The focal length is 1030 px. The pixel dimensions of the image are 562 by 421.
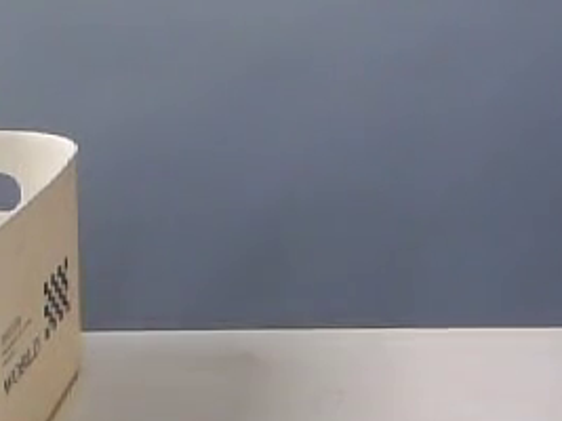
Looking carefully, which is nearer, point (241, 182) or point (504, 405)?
point (504, 405)

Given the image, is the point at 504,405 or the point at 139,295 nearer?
the point at 504,405

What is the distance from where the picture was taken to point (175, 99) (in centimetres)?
97.2

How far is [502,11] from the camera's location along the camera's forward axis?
0.92 metres

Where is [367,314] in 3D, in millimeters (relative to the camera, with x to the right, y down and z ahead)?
(86, 104, 1025)

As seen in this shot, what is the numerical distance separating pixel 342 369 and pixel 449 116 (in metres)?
0.37

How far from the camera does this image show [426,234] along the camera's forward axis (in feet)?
3.26

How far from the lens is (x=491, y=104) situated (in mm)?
947

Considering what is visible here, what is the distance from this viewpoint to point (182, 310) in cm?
104.0

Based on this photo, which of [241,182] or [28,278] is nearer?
[28,278]

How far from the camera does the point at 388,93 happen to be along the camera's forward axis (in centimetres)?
95.2

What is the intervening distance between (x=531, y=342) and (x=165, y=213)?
1.440 feet

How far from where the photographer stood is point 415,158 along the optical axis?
3.180 ft

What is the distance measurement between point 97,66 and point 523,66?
1.265ft

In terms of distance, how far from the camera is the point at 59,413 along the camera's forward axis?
2.005 ft

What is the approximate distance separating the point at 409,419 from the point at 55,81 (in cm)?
53.2

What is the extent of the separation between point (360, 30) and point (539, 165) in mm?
208

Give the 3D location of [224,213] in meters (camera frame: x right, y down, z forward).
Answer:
(-0.054, 0.003, 1.004)

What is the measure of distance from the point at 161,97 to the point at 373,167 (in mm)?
207

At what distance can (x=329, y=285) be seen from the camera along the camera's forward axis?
1019mm

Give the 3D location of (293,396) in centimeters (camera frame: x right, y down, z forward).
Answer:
(0.8, 11.2, 61.9)
